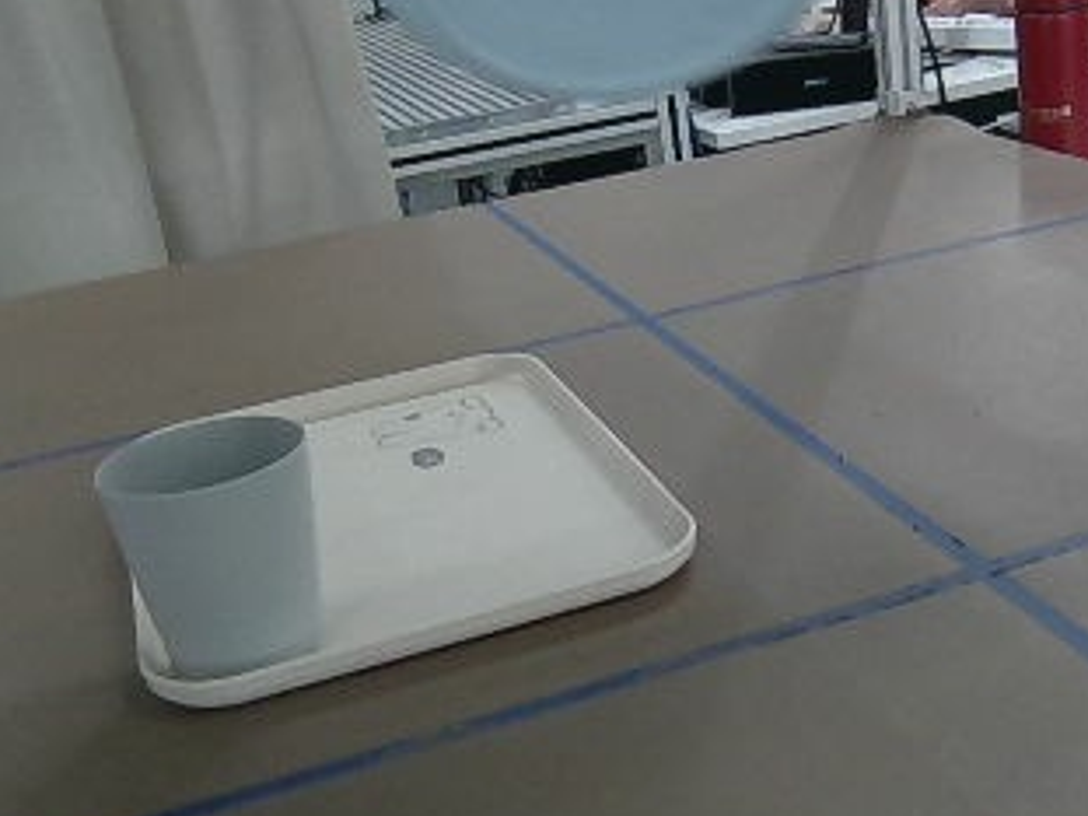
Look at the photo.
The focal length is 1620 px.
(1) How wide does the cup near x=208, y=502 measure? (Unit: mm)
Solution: roughly 66 millimeters
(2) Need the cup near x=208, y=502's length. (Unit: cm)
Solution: It's 10.0 centimeters long.
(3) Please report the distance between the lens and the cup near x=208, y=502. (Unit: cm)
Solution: Its depth is about 56.7 centimeters.
